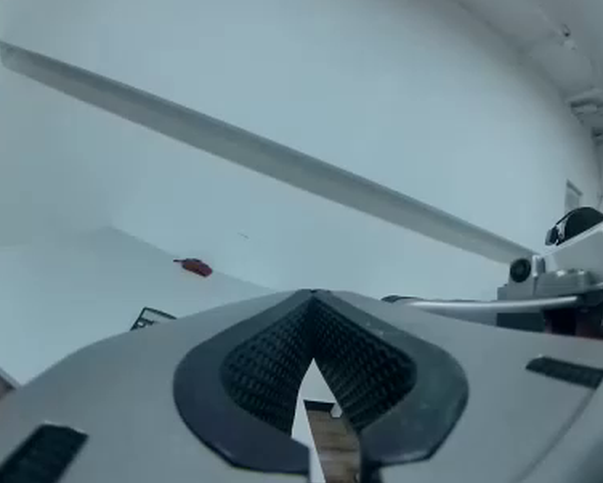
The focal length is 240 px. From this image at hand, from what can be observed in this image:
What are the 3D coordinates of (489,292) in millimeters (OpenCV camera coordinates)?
(1254, 412, 1440)

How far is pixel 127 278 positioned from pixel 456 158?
1.509 meters

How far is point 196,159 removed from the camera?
992 millimetres

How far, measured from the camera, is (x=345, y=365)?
9.9 cm

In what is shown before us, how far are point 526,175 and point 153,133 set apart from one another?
2.098 m

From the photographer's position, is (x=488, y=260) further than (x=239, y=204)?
Yes

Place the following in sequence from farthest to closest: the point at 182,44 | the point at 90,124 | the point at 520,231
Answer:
the point at 520,231 → the point at 90,124 → the point at 182,44

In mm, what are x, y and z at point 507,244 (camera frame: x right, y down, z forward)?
(1308, 94, 1304)

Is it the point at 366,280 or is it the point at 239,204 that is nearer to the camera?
the point at 239,204

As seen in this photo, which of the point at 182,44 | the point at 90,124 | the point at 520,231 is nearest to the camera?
the point at 182,44

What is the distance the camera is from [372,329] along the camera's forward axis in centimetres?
8.5

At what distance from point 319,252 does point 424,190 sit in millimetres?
581

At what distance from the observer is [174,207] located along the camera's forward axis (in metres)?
1.046

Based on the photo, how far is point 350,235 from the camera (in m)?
1.185

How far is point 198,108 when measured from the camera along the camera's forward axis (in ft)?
2.725

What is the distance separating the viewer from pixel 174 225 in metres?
1.071

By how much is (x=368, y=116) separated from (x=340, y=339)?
1.026 metres

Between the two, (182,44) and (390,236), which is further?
(390,236)

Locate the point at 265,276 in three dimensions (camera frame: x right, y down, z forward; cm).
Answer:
(-17.3, 17.4, 119.6)

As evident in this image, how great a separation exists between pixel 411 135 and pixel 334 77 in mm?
440

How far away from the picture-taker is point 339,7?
0.752 m

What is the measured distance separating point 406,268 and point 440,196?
429 millimetres

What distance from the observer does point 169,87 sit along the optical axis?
0.799m
